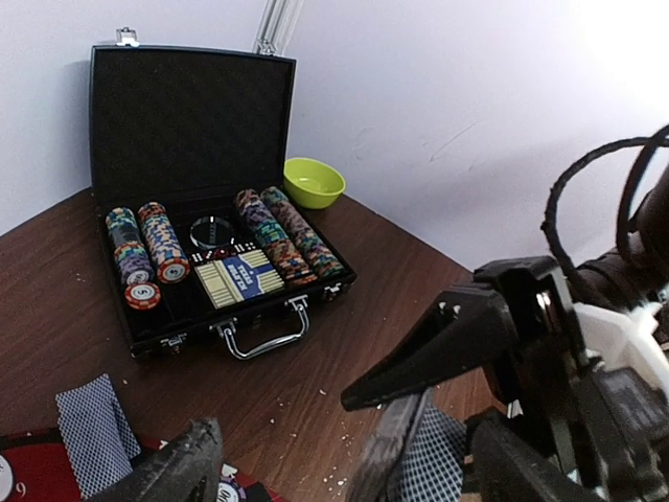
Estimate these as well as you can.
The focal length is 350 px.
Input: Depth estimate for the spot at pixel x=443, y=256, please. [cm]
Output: 65.1
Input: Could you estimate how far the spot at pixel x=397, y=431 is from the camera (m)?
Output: 0.100
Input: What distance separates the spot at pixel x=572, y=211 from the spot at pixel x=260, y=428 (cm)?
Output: 61.1
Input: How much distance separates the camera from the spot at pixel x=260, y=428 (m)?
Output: 0.308
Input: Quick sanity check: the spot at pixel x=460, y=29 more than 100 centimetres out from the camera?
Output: no
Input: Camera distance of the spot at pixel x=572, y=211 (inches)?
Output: 21.7
